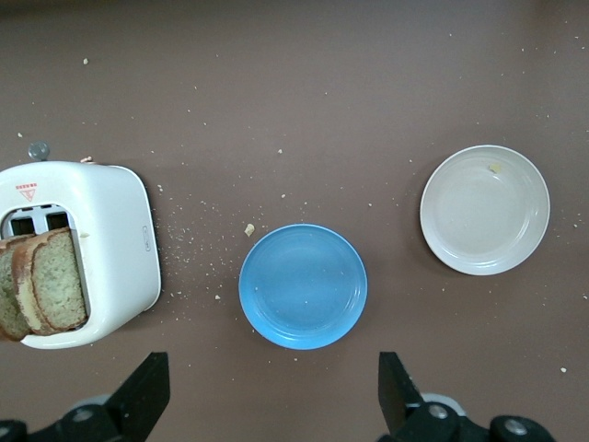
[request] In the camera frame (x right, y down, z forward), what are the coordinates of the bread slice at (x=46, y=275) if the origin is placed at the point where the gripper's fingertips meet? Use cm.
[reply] (-24.9, -1.0, 20.0)
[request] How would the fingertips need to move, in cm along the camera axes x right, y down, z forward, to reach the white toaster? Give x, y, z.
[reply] (-22.6, -9.2, 25.8)
